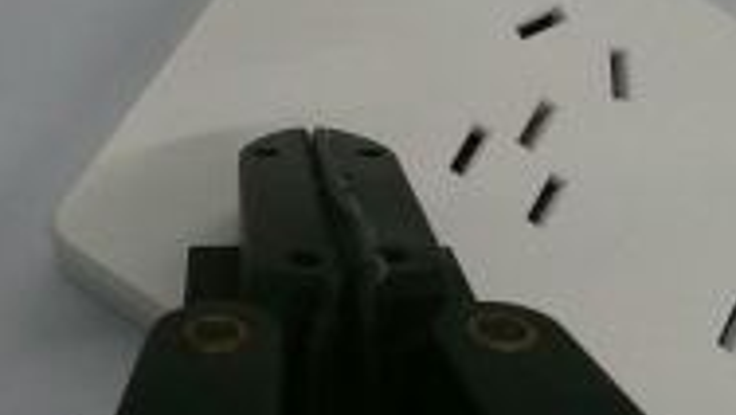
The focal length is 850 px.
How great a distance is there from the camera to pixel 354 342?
0.082m

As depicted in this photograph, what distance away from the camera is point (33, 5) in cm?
13.6

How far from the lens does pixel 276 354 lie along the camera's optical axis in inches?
2.79

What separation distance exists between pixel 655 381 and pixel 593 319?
0.012 metres

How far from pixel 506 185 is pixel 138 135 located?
5.1 centimetres

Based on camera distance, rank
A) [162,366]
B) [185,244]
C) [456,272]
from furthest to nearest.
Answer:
[185,244], [456,272], [162,366]

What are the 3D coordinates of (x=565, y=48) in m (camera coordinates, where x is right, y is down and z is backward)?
(0.028, -0.023, -0.129)

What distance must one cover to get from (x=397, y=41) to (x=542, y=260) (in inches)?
1.45

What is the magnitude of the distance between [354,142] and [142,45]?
0.184ft

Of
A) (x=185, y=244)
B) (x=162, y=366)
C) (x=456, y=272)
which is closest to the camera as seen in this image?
(x=162, y=366)

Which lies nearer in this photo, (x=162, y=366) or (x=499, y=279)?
(x=162, y=366)

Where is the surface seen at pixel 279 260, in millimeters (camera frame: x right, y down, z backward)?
(-9, 5, -81)

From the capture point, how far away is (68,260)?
11.0 cm

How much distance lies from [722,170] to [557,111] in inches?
1.01

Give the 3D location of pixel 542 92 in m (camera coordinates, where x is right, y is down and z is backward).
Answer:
(0.025, -0.017, -0.127)

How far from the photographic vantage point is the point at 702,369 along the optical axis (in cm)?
12.3

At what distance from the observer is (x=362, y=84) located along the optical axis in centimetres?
12.0

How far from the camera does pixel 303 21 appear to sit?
0.395 feet

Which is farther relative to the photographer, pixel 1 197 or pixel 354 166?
pixel 1 197

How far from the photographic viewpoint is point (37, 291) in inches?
4.98

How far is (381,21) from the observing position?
0.123 metres

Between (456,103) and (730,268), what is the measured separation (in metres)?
0.045

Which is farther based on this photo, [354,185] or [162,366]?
[354,185]
